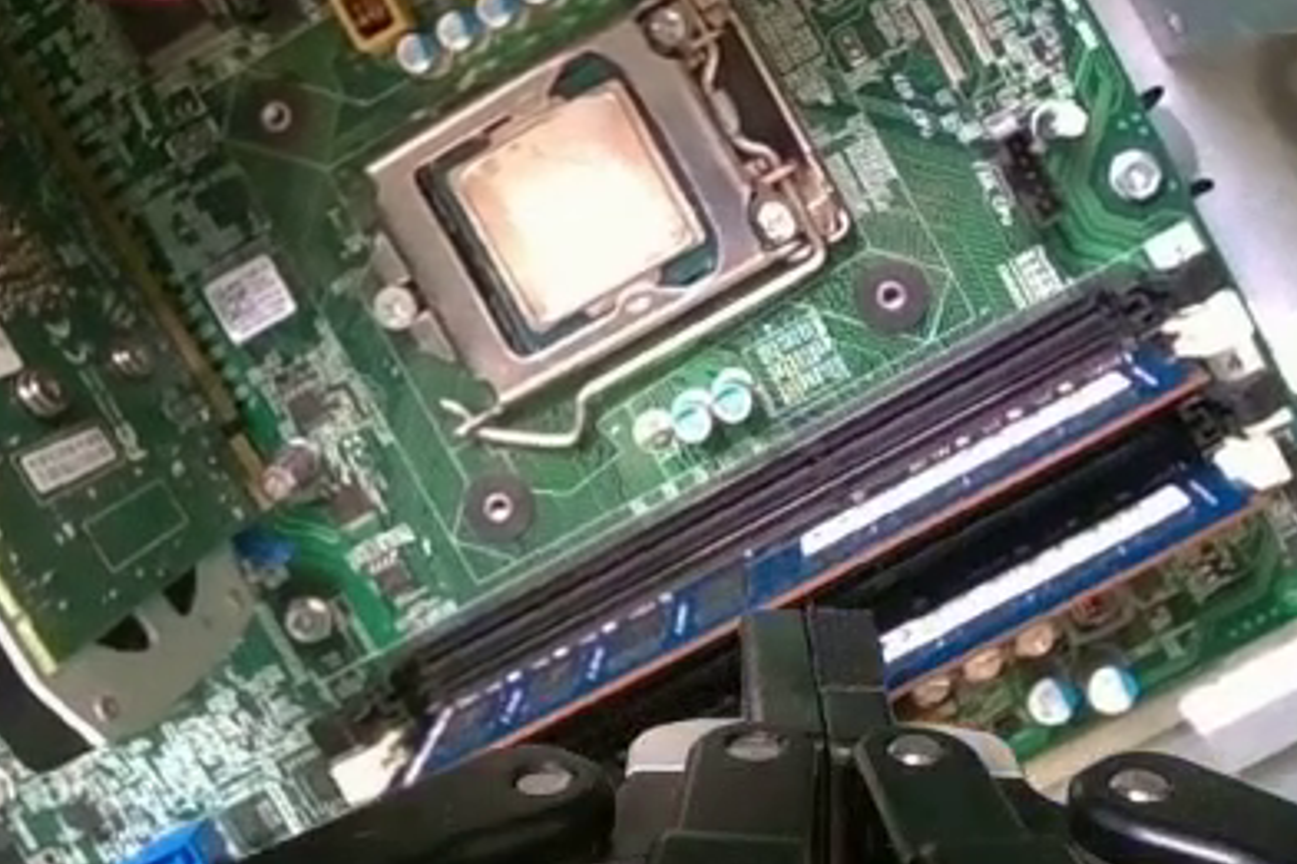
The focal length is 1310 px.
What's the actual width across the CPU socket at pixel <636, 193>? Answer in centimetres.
5.0 centimetres
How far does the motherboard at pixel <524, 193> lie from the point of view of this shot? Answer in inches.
8.3 inches
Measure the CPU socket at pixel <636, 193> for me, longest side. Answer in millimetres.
72 millimetres
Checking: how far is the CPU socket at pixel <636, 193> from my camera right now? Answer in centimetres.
21.0 centimetres
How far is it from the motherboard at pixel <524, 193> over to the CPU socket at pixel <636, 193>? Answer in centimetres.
1.8 centimetres
